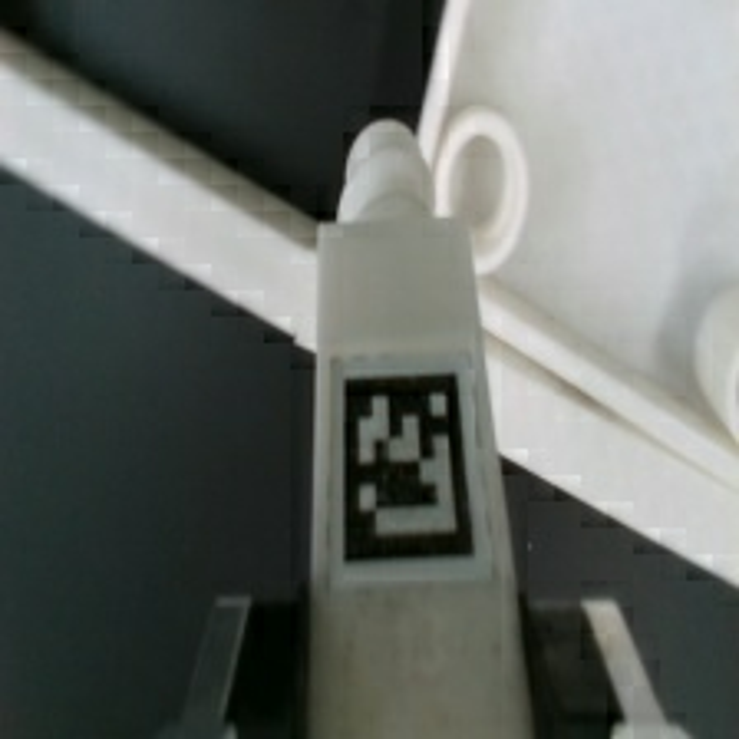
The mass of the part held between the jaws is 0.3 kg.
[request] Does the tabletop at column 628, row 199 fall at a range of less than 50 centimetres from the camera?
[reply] Yes.
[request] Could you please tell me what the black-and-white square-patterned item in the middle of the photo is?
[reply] A printed fiducial marker
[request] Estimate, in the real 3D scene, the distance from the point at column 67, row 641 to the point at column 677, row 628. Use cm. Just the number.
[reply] 30.9
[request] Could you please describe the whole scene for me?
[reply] A gripper at the bottom of the view holds a long white part with a rounded tip and a black-and-white marker on its face. Behind it, a white bar runs diagonally across a dark surface. On the right is a pale panel with round, ring-like features near its edge.
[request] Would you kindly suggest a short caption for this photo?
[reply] Gripper holding a tagged white part
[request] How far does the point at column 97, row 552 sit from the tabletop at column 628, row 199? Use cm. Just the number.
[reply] 26.7
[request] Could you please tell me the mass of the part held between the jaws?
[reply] 0.3 kg
